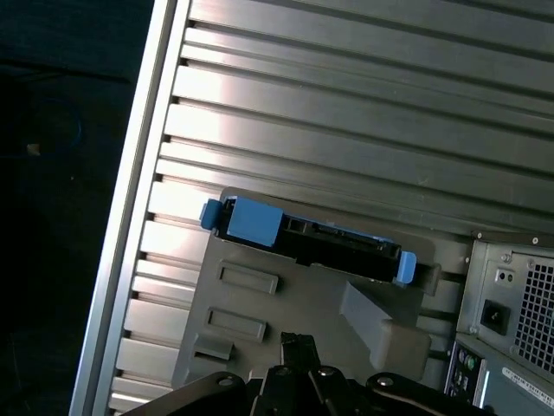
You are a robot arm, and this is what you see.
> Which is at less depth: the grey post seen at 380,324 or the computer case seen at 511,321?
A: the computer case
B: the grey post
B
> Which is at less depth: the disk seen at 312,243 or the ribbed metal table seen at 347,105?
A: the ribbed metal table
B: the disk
B
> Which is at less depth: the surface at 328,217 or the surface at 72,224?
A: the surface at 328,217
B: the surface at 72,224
A
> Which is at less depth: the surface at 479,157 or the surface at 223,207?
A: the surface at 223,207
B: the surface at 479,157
A
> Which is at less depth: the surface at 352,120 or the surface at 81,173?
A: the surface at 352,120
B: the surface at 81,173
A
